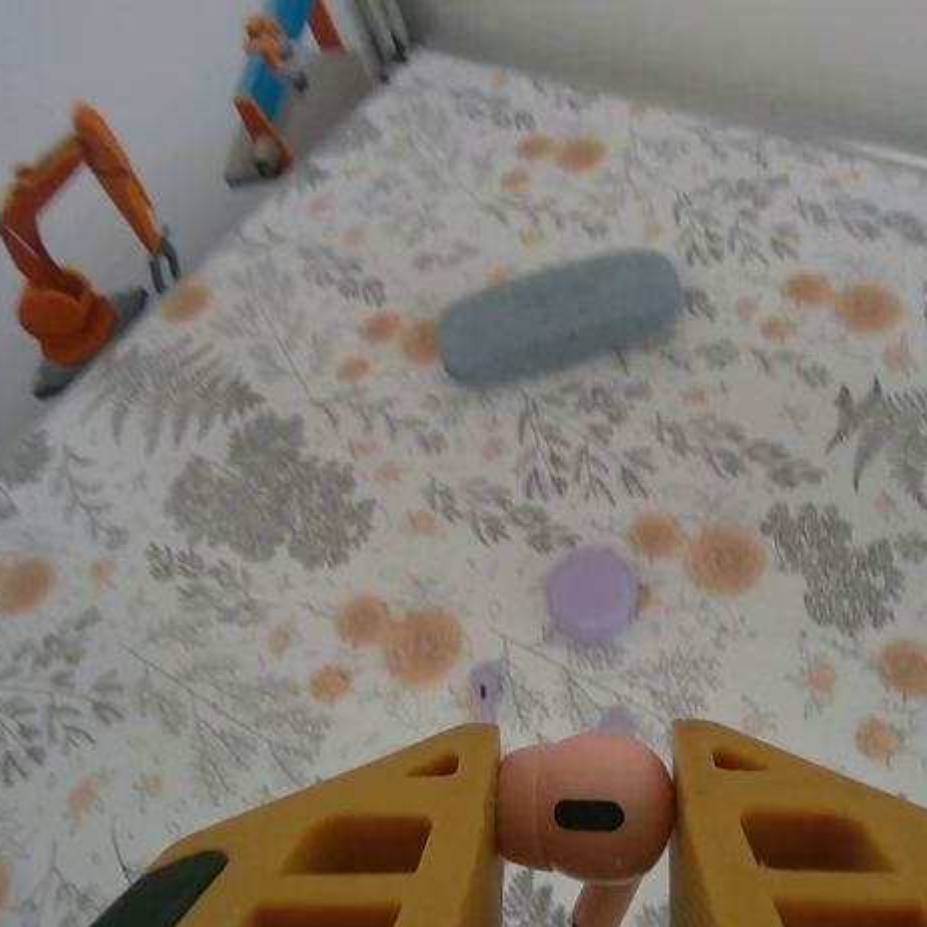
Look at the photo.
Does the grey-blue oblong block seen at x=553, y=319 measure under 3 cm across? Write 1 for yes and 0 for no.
0
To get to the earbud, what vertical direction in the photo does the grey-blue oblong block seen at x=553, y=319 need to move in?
down
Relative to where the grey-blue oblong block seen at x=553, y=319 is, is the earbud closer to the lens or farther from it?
closer
